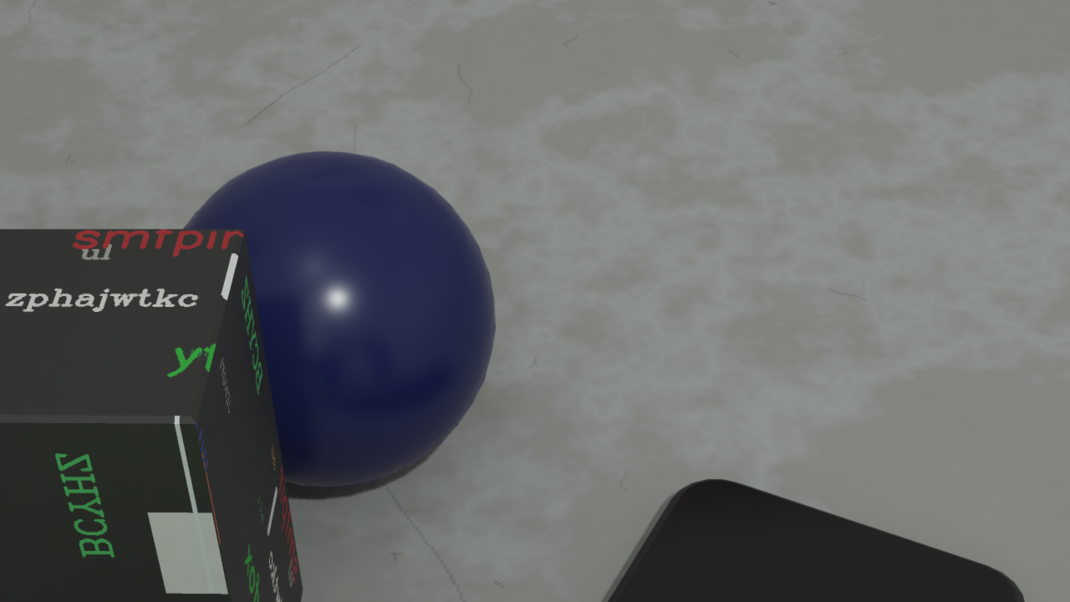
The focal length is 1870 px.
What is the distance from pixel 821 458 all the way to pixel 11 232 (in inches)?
6.74

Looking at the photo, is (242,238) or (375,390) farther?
(375,390)

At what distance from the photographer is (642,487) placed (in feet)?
1.248

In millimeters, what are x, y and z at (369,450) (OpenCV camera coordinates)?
(-31, 28, 352)

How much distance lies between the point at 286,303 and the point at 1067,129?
0.749 ft

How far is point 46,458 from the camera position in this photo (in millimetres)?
276

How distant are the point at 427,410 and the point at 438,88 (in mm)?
162

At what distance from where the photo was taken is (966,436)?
38.9 centimetres

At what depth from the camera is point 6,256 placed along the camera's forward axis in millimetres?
300

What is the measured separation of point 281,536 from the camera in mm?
338

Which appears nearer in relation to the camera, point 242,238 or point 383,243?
point 242,238

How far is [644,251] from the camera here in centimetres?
43.9

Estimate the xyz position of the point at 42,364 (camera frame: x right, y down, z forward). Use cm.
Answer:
(-7.4, 0.9, 27.9)

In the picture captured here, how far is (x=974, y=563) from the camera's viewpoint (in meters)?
0.352

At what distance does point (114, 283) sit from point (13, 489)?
0.036 metres

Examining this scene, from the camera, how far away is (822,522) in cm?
36.1
